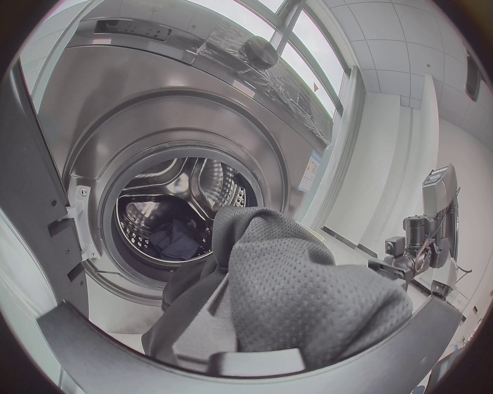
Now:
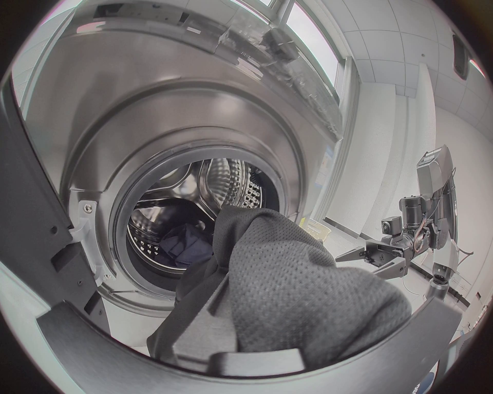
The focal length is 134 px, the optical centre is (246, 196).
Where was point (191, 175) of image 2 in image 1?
[184, 175]
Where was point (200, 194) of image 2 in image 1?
[192, 194]
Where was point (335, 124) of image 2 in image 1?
[321, 129]
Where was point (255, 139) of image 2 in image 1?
[231, 142]
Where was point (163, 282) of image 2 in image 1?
[145, 269]
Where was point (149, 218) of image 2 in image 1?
[143, 213]
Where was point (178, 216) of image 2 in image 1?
[170, 212]
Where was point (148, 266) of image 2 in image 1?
[135, 255]
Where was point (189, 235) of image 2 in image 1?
[175, 231]
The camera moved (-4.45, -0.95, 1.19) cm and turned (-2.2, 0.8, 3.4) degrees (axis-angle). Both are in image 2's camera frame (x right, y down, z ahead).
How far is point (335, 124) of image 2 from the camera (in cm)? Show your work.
In image 1: (321, 129)
Lens distortion: too large to triangulate
Estimated depth ≈ 26.2 cm
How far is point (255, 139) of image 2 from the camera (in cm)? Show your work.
In image 1: (231, 142)
Lens distortion: small
With the camera's turn undone = (231, 142) rotated by (2.2, -0.8, -3.4) degrees = (225, 137)
Shift in x = 225 - 255 = -30 px
Pixels from centre = 225 - 246 = -21 px
Depth = (focal length × move right - pixels from centre × move ahead) / shift = (134 × (-4.45) - (-21) × 1.19) / (-30) = (-596.3 - (-24.99)) / (-30) = -571.31 / (-30) = 19.0 cm
